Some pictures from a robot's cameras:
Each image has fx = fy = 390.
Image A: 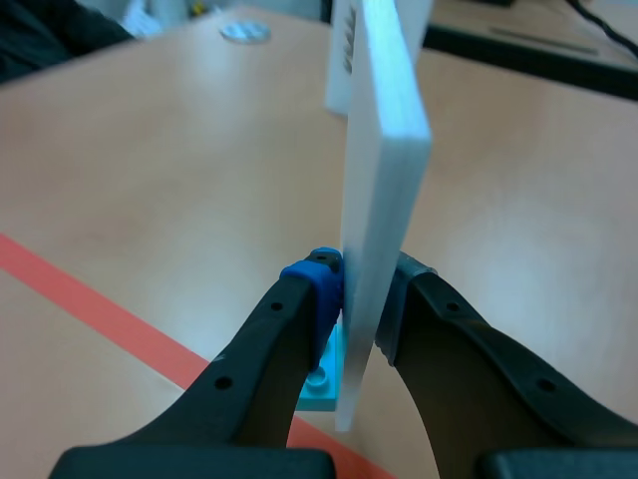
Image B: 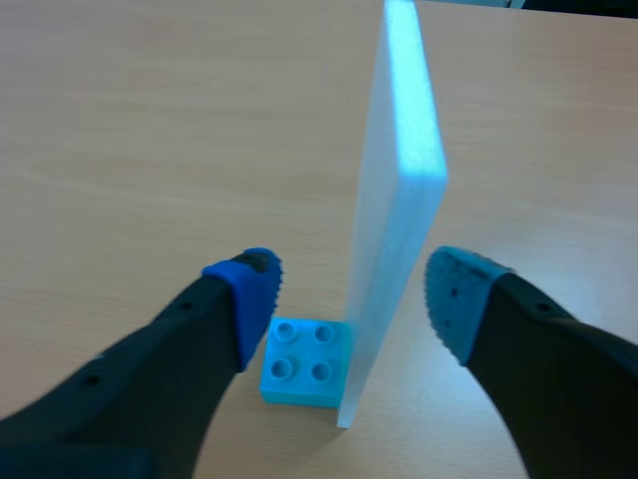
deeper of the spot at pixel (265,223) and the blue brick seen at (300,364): The spot at pixel (265,223)
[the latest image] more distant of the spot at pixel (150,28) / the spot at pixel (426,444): The spot at pixel (150,28)
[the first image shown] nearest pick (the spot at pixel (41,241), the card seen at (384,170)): The card seen at (384,170)
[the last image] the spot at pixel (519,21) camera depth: 0.354 m
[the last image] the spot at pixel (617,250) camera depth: 0.217 m
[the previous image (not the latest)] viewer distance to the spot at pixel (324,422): 0.210 m
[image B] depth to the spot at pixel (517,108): 0.284 m
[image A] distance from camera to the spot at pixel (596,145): 0.424 m
